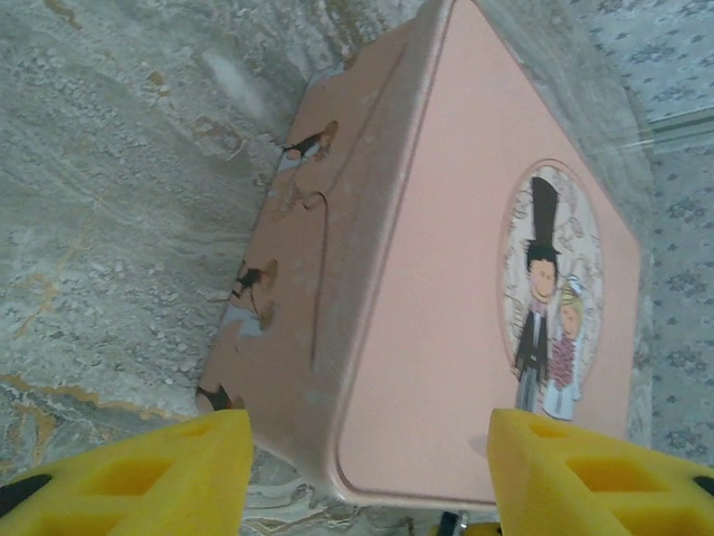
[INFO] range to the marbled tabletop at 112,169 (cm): 15.6
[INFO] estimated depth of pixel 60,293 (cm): 14.4
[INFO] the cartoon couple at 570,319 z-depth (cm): 21.4
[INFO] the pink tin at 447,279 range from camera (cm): 14.6
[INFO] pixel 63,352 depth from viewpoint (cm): 14.4
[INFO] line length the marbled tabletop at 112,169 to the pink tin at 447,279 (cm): 12.4
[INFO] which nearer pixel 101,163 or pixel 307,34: pixel 101,163
